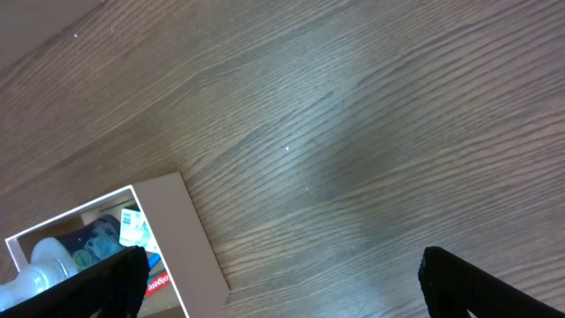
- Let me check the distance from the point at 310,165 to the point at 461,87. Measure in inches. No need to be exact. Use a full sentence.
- In the real scene, the point at 310,165 and the point at 461,87 are separated by 8 inches, point to point.
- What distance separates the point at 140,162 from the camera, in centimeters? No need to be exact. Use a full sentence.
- In this image, the depth of the point at 140,162 is roughly 41 centimeters.
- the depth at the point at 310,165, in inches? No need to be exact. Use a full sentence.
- The distance between the lens and the point at 310,165 is 15 inches.
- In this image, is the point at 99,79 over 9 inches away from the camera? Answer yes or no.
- yes
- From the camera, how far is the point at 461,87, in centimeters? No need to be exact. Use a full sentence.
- Looking through the camera, the point at 461,87 is about 33 centimeters away.
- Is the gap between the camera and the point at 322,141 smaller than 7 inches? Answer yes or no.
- no
